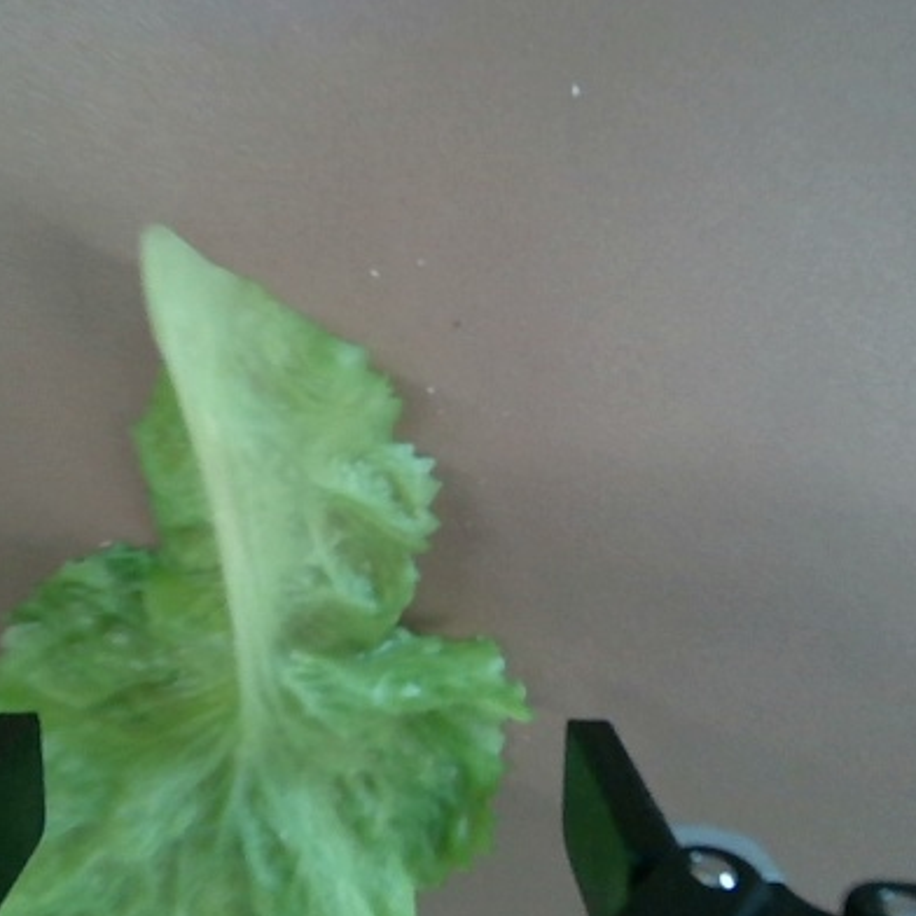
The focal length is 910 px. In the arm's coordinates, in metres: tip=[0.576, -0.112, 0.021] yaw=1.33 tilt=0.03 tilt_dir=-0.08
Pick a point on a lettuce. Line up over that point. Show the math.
Lettuce: pixel (274, 758)
Where the gripper would land: (312, 724)
Error right in the image ≈ -0.007 m
Error up in the image ≈ -0.007 m
Image right, in the arm's axes = (cos(yaw), sin(yaw)) = (cos(1.33), sin(1.33)) = (0.238, 0.971)
Image up, in the arm's axes = (-sin(yaw), cos(yaw)) = (-0.971, 0.238)
Move = error right × image right + error up × image up = -0.007 × (0.238, 0.971) + (-0.007) × (-0.971, 0.238) = (0.005, -0.008) m
Goal = tip + move = (0.576, -0.112) + (0.005, -0.008) = (0.581, -0.120) m
Distance to move = √(0.005² + (-0.008)²) = 0.009 m
Lined up before the move (within 0.02 m)? 0.009 < 0.02, so yes
